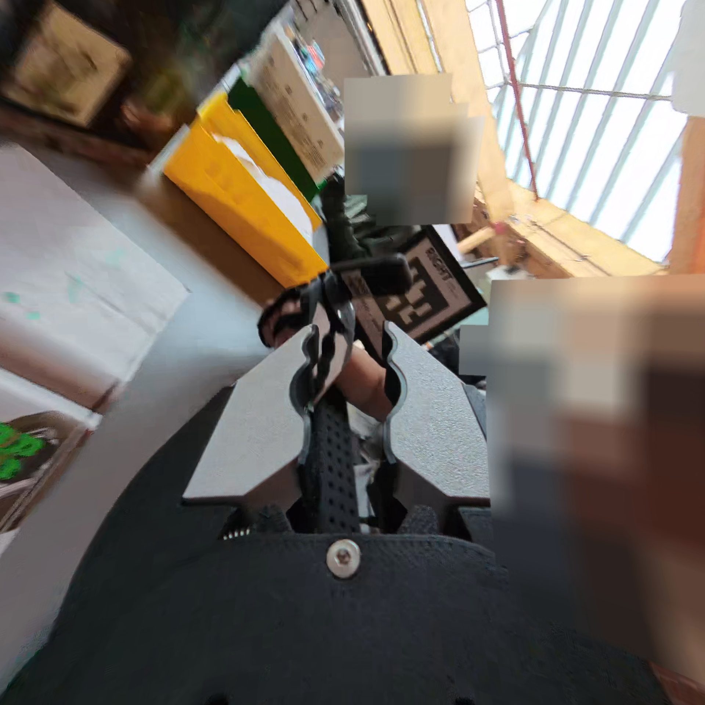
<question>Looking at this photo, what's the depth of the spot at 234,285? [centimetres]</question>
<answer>45.3 centimetres.</answer>
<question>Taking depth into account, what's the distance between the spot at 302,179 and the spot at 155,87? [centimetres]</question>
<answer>Roughly 47.5 centimetres in a straight line.</answer>
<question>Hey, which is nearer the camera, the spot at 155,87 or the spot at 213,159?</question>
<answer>That would be the spot at 155,87.</answer>
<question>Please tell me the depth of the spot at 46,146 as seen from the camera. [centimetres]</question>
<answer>Around 28.6 centimetres.</answer>
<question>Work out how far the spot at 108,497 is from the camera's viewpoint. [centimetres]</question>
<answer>Roughly 20.3 centimetres.</answer>
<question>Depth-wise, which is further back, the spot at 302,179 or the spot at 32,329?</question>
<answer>The more distant is the spot at 302,179.</answer>
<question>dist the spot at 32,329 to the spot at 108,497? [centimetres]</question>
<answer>The distance is about 12.7 centimetres.</answer>
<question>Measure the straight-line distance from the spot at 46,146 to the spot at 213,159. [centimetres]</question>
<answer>About 18.0 centimetres.</answer>
